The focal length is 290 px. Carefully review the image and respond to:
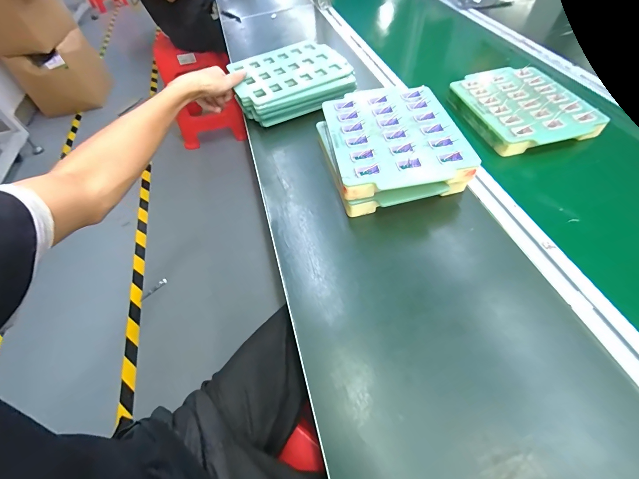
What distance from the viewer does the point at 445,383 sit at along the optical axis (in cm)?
29.7

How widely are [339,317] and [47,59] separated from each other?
8.170ft

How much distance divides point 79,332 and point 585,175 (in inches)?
57.95

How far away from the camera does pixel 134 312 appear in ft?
3.773

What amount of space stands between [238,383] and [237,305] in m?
0.702

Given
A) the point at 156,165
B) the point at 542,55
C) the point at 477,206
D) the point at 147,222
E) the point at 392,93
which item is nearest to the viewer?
the point at 477,206

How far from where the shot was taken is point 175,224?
4.445 feet

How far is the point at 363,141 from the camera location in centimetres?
42.0

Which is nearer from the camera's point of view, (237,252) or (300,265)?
(300,265)

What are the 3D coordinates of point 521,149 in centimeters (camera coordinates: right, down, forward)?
(33.0, -14.6, 48.1)

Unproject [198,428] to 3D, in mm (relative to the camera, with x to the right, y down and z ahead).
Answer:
(-184, 288, 448)

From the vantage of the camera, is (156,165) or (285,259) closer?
(285,259)

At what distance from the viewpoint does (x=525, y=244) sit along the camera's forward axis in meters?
0.371

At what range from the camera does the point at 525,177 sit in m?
0.511

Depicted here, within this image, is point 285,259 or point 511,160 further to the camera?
point 511,160

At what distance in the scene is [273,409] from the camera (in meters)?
0.468

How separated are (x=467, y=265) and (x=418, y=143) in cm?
17.7

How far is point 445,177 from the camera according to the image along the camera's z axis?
1.223 feet

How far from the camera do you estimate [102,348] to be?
1.043 metres

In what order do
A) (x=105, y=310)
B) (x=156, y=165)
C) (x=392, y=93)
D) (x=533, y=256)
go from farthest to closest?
(x=156, y=165), (x=105, y=310), (x=392, y=93), (x=533, y=256)

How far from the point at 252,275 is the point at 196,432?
2.638ft

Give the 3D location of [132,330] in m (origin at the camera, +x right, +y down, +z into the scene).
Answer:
(-0.701, 0.343, 1.102)
